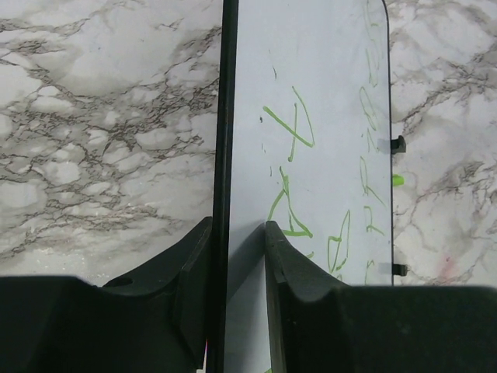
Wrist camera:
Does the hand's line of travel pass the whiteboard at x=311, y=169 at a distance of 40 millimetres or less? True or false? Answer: False.
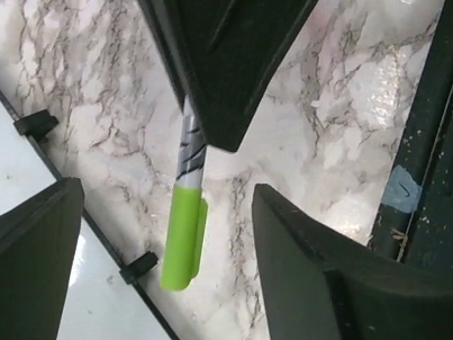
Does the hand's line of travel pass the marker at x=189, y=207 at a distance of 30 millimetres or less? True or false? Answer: True.
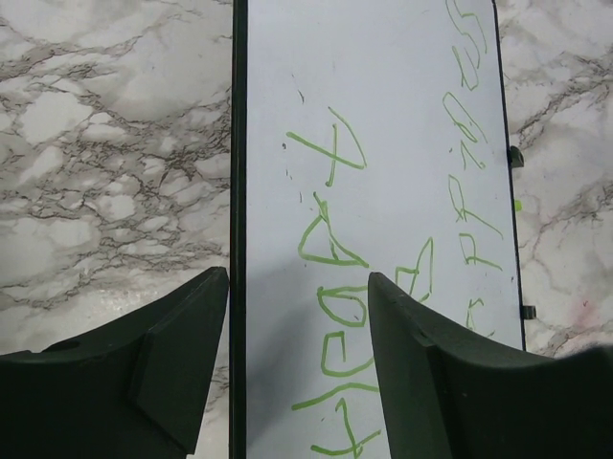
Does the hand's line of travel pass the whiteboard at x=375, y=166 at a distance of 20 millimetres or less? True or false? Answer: False.
